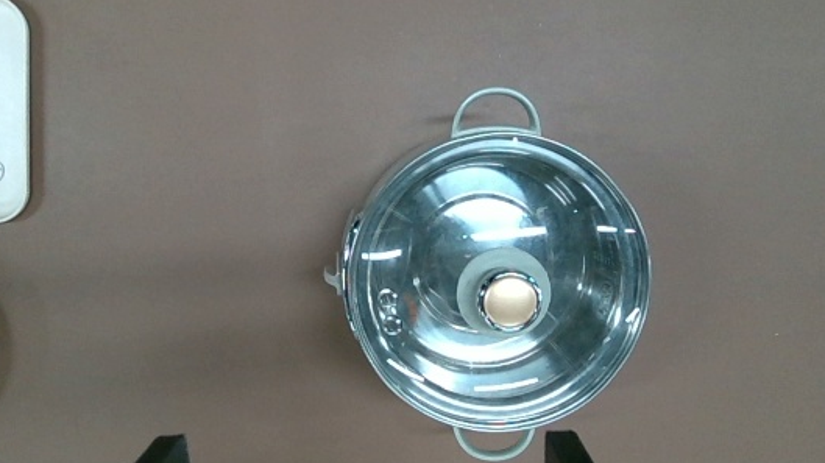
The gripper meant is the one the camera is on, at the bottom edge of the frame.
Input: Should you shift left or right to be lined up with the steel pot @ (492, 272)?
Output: right
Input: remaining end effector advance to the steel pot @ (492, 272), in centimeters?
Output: 27.4
